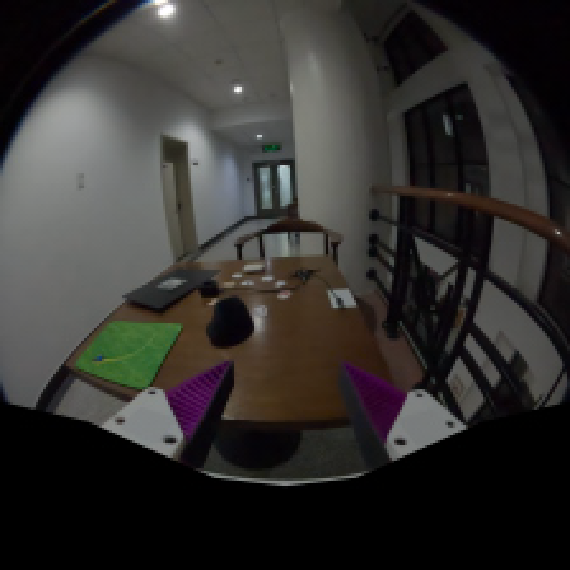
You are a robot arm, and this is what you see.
**closer one? the brown wooden table @ (286, 357) / the spot at (171, 133)
Reply in plain English.**
I'd say the brown wooden table @ (286, 357).

**Point to the green mat, then give the depth in centimetres.**
(125, 352), 37 cm

**Give a pixel on a chair, and its distance along the optical axis in centimetres.**
(296, 227), 148 cm

